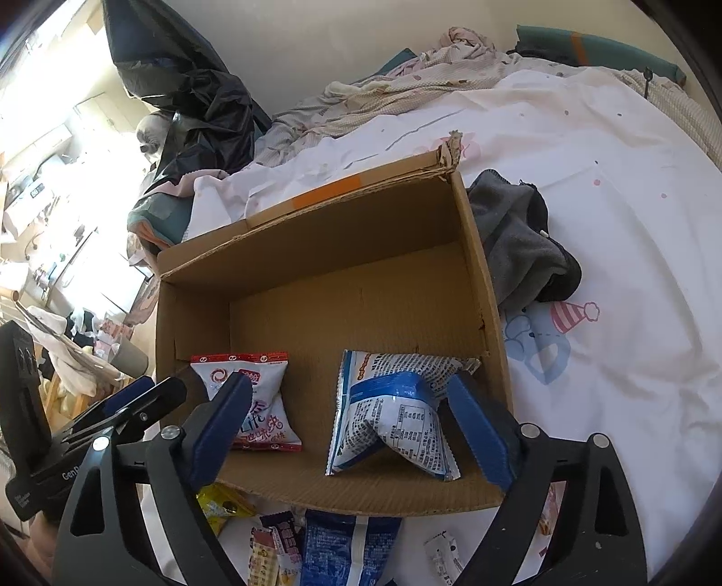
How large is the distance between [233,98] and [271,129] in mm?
298

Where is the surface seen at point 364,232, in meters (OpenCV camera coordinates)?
(0.011, -0.050, 0.202)

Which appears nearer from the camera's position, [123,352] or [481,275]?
[481,275]

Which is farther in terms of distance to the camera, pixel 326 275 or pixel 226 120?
pixel 226 120

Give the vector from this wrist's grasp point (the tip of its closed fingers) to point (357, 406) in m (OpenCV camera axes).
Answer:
(0.004, 0.033, 0.043)

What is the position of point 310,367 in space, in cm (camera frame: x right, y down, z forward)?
(-3.8, 6.5, 26.0)

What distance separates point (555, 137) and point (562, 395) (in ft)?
1.368

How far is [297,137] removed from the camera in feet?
3.167

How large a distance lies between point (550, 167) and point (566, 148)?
0.266ft

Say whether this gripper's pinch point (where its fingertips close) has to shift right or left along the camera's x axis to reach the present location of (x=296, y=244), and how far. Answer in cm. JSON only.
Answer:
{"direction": "left", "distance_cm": 4.2}

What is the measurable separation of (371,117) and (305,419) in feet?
2.548

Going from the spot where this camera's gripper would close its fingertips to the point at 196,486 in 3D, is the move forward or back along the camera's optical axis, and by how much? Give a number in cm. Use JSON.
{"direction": "back", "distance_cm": 7.4}

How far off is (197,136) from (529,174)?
0.841 metres

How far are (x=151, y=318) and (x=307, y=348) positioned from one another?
2.104 meters

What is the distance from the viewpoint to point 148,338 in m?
1.596

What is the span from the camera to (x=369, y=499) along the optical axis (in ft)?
0.436

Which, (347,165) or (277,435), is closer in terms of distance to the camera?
(277,435)

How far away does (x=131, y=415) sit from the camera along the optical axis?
113 millimetres

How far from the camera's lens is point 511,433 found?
0.067 metres

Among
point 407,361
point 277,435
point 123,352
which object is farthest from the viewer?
point 123,352

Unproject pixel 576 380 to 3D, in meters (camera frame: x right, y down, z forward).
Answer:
(0.186, 0.066, 0.165)

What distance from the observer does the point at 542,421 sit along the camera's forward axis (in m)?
0.162

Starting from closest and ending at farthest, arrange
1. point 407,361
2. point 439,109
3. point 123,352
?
point 407,361, point 439,109, point 123,352

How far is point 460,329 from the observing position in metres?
0.213

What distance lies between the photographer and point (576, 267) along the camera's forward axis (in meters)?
0.180

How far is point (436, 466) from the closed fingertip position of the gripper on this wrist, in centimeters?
8.2

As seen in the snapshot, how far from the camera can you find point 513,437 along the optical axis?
0.065 m
